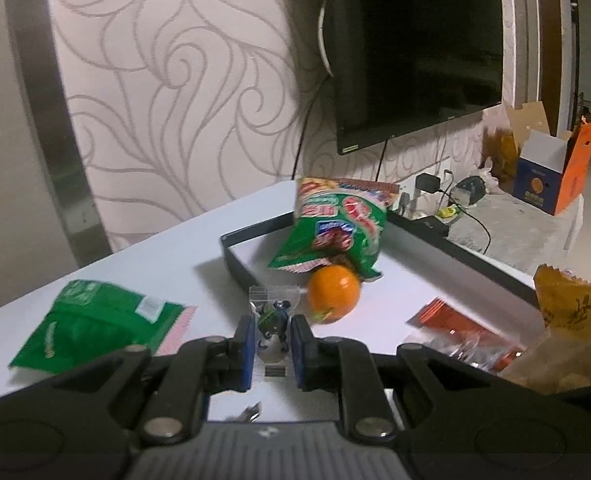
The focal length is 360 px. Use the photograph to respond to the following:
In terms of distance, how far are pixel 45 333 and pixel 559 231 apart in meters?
1.447

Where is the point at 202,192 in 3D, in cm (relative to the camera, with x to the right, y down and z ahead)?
(-16.2, -8.3, 61.4)

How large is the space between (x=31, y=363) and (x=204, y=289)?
0.184m

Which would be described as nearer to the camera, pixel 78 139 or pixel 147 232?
pixel 78 139

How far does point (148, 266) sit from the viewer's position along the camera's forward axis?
1.277 ft

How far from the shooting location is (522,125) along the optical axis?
1189 millimetres

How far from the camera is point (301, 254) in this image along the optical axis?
1.019 ft

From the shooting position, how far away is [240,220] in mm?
466

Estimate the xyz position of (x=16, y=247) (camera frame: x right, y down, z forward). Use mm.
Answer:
(-380, 12, 385)

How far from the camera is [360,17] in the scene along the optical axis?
579mm

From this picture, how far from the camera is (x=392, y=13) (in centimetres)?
62.7

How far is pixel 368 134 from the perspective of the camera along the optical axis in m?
0.715

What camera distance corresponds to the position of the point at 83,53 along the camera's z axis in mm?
393

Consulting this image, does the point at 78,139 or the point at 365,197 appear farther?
the point at 78,139

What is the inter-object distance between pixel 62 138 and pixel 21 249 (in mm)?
167

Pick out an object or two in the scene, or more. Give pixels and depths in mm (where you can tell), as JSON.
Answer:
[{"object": "wall-mounted TV", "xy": [415, 34], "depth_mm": 695}, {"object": "orange box", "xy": [554, 174], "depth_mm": 1048}, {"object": "small clear zip bag", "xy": [273, 313]}]

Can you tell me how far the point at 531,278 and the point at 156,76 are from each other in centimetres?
56.9

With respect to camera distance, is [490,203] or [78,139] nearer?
[78,139]
